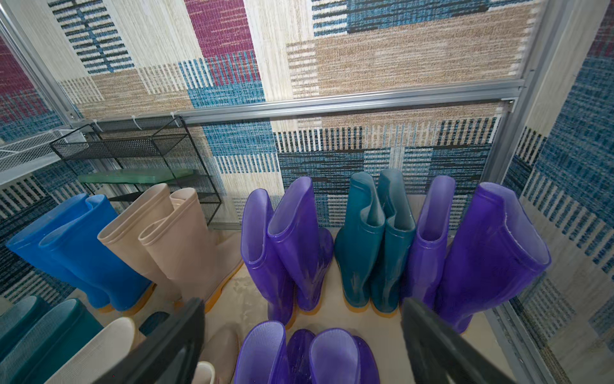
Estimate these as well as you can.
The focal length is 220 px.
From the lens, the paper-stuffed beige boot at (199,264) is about 49.9 cm away.
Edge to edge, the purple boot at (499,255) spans 14.3 cm.
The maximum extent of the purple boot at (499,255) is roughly 21.3 cm.
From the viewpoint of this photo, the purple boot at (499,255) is 30.5 cm away.
